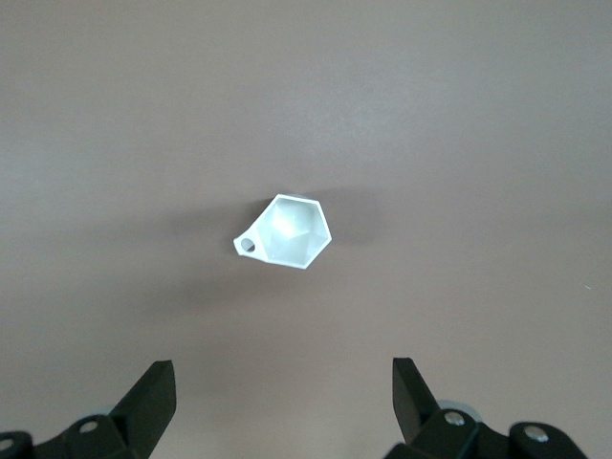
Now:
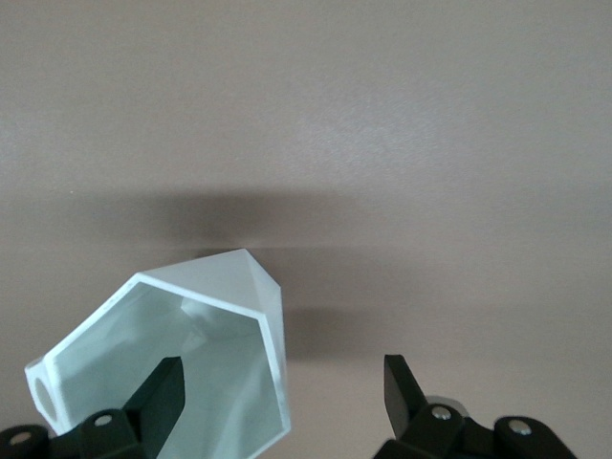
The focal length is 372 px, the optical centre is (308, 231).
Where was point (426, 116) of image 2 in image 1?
[369, 124]
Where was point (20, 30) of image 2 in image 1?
[192, 113]
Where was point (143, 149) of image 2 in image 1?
[249, 156]
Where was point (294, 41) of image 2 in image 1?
[308, 101]
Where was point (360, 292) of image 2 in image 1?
[352, 206]
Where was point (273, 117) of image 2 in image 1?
[304, 134]
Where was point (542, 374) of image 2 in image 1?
[440, 232]
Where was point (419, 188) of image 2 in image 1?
[371, 156]
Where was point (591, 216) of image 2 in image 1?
[448, 157]
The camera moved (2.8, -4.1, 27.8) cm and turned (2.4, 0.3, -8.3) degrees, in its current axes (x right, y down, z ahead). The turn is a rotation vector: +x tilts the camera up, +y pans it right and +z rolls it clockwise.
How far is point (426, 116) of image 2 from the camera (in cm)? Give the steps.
Match in image 1: (369, 124)
Lens distortion: small
With the camera's turn undone = (369, 124) rotated by (-2.4, -0.3, 8.3) degrees = (380, 150)
Parallax in x = 380 - 426 = -46 px
Pixels from centre = 380 - 308 = 72 px
Depth = (focal length · move right - pixels from centre · move ahead) / parallax = (372 · 2.8 - 72 · 27.8) / (-46) = (1041.6 - 2001.6) / (-46) = -960 / (-46) = 20.9 cm
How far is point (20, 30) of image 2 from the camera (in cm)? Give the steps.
Match in image 1: (192, 113)
Lens distortion: small
With the camera's turn undone = (192, 113) rotated by (-2.4, -0.3, 8.3) degrees = (208, 114)
Parallax in x = 208 - 20 = 188 px
Pixels from centre = 208 - 308 = -100 px
Depth = (focal length · move right - pixels from centre · move ahead) / parallax = (372 · 2.8 - (-100) · 27.8) / 188 = (1041.6 - (-2780)) / 188 = 3821.6 / 188 = 20.3 cm
